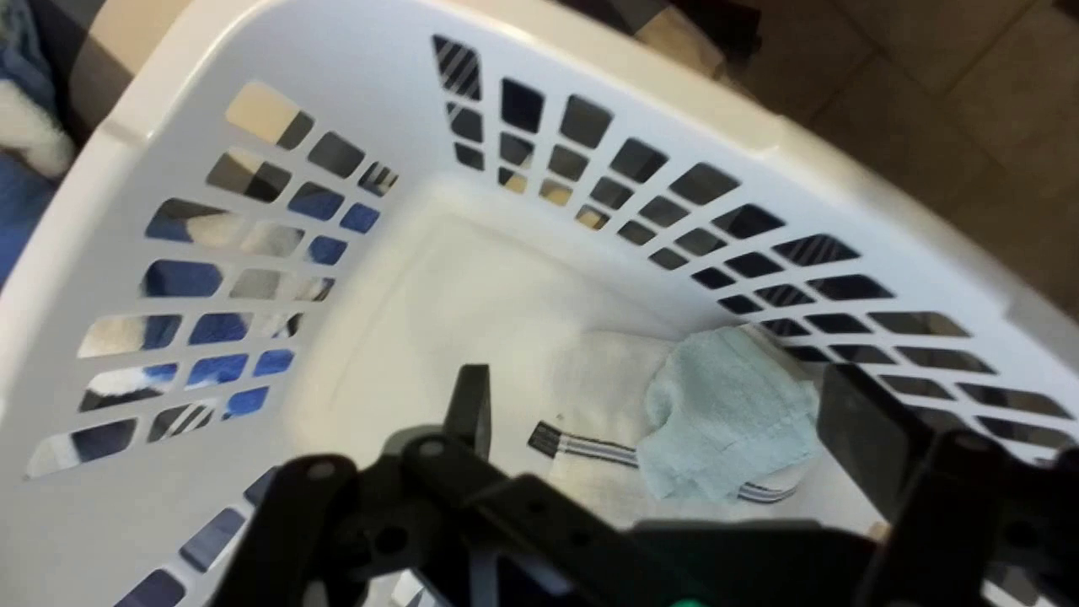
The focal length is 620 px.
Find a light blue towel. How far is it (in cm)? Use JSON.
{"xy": [728, 407], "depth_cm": 45.4}
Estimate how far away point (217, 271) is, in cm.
37.5
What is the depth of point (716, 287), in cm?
45.8
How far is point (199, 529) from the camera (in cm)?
42.7
